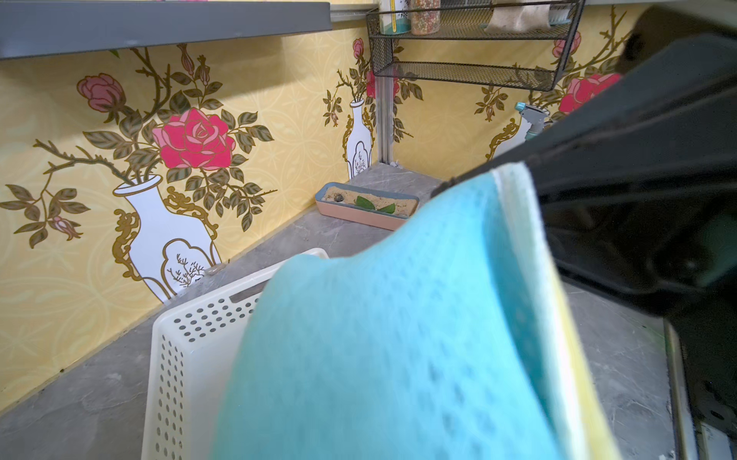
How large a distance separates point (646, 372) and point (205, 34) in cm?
69.7

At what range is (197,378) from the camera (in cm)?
37.8

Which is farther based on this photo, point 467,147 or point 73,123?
point 467,147

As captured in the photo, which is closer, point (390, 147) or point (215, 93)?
point (215, 93)

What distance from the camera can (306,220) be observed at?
26.13 inches

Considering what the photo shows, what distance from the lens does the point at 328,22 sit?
16.84 inches

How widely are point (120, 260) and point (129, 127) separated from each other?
206 mm

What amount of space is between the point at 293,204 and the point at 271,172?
111 mm

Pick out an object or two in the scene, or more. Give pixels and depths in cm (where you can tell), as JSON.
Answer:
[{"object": "laundry bag", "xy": [398, 338]}, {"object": "tray", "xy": [367, 207], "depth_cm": 62.2}, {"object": "basket", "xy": [191, 318], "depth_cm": 38.8}]

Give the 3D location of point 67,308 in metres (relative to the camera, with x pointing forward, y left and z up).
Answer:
(0.397, 0.468, -0.124)

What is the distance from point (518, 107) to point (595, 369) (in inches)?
17.21

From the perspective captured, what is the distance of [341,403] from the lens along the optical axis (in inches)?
1.65

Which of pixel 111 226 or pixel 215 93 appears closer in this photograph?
pixel 111 226

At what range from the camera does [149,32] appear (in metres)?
0.262

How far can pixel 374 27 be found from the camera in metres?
0.679

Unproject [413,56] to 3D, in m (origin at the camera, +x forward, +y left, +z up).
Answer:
(0.723, -0.122, 0.439)

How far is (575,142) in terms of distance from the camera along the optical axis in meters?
0.063

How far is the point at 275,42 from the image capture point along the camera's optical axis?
20.70 inches
